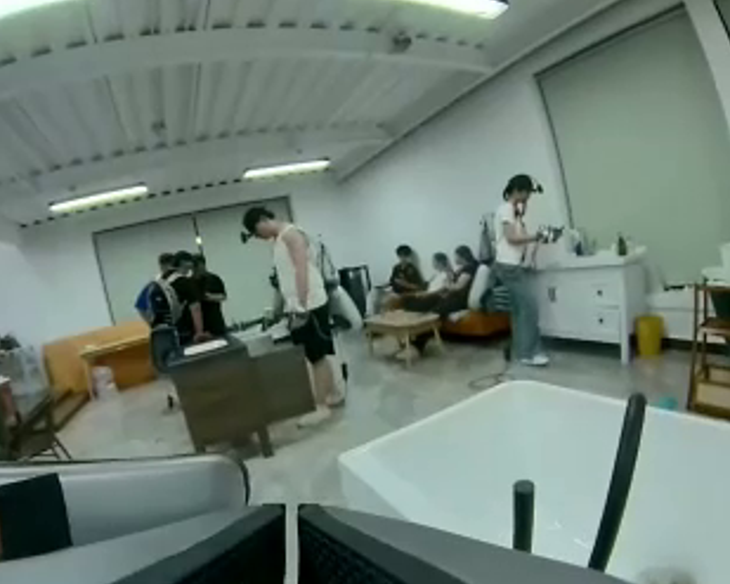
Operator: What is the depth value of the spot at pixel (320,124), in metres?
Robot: 4.170 metres.
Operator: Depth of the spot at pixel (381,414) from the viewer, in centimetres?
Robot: 241.6 centimetres.
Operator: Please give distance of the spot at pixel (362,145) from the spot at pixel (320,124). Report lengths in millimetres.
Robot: 955 millimetres.
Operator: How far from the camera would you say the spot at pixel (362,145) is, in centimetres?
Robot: 498.5 centimetres.
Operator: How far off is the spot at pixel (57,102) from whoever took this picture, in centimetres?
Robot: 198.5 centimetres.
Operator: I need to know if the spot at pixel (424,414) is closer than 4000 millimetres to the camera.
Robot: Yes.
